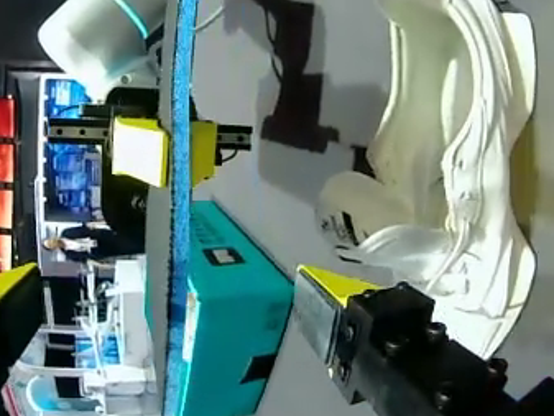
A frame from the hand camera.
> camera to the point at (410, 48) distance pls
20.4 centimeters
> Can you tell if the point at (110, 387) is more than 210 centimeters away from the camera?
yes
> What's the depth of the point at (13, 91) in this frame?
458.9 centimeters
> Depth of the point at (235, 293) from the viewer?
44.4 centimeters
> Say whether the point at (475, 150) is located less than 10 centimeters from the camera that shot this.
no
